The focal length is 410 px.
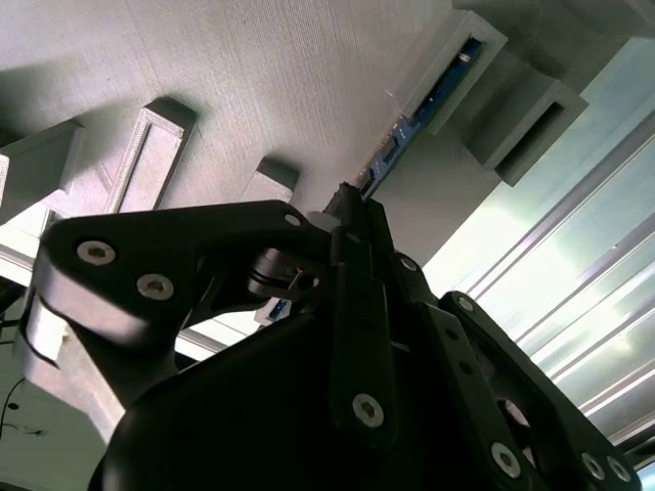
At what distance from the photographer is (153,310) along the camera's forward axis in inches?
2.75

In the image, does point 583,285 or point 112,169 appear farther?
point 583,285

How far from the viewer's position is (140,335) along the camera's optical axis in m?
0.070

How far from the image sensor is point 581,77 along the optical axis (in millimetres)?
148

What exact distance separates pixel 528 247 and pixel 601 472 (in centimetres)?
12.7

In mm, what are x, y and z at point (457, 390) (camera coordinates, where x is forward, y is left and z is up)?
(78, -26, -29)

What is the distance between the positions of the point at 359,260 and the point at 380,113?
2.78 inches

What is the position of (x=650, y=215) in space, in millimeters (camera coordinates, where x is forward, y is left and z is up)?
(181, -147, 12)

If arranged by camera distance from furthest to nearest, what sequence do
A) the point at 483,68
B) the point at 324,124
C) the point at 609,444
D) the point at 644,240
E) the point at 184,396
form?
the point at 644,240 → the point at 324,124 → the point at 483,68 → the point at 609,444 → the point at 184,396

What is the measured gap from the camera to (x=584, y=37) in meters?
0.140

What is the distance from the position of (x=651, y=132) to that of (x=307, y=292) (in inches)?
6.18

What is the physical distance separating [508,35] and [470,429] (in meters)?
0.132

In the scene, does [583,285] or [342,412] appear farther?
[583,285]

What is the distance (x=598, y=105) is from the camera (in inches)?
6.20

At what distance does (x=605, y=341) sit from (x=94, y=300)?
0.822 feet

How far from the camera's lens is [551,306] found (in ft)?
0.691

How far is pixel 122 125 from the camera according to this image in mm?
163

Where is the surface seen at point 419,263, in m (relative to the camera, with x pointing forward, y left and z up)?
(0.193, -0.044, -0.010)

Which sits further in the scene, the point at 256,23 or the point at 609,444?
the point at 256,23

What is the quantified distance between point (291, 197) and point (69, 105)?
0.314 feet

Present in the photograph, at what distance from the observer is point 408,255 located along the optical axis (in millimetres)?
191

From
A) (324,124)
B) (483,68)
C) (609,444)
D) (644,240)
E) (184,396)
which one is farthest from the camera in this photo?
(644,240)

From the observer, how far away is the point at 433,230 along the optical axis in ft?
0.605
